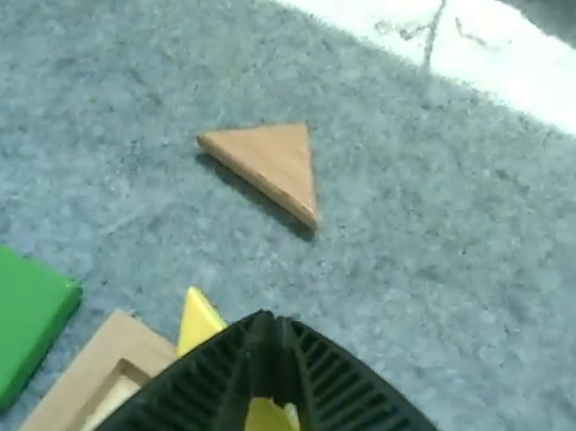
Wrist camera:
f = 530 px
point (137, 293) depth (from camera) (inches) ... 6
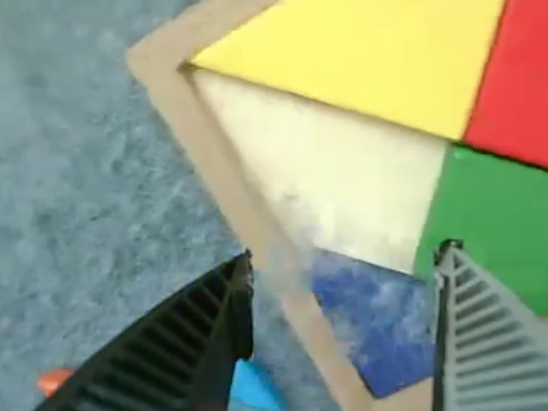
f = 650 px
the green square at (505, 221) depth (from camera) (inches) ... 6
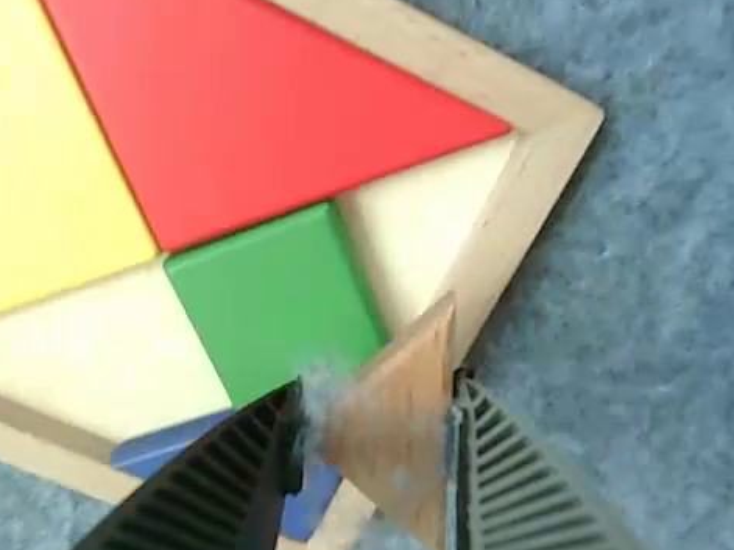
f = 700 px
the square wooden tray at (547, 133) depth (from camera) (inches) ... 5
